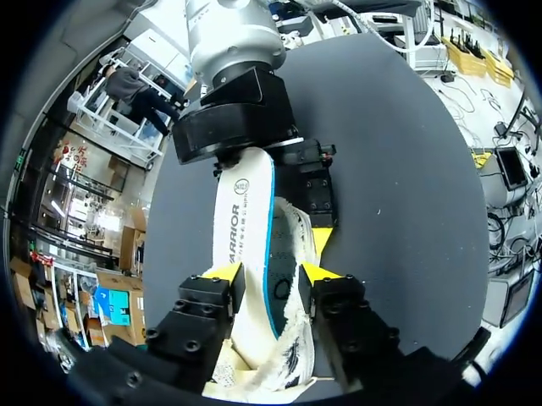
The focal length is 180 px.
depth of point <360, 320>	6 cm
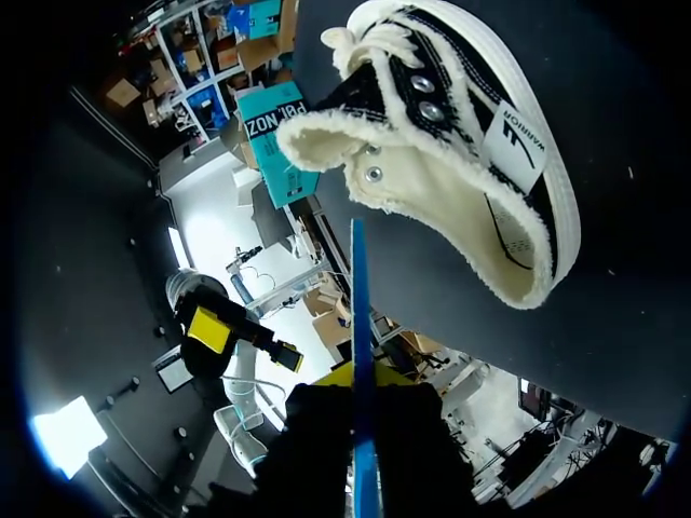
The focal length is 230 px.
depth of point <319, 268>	147 cm
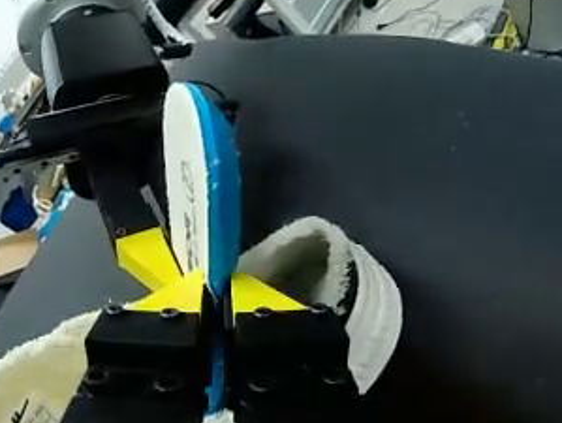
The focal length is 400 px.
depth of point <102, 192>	16 cm
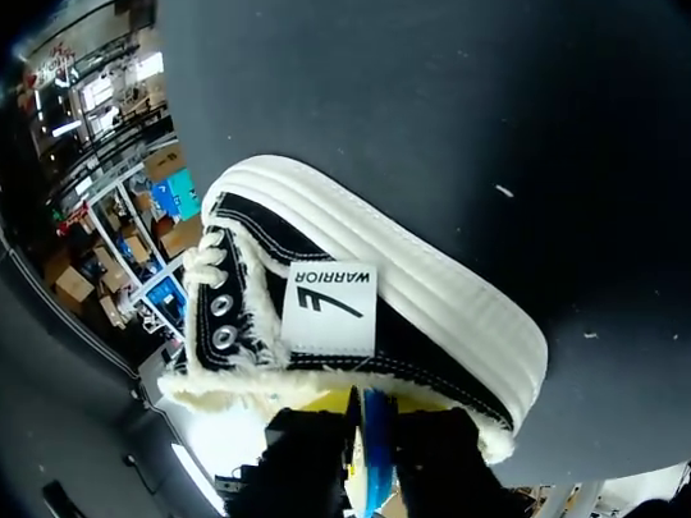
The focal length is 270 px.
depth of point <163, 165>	116 cm
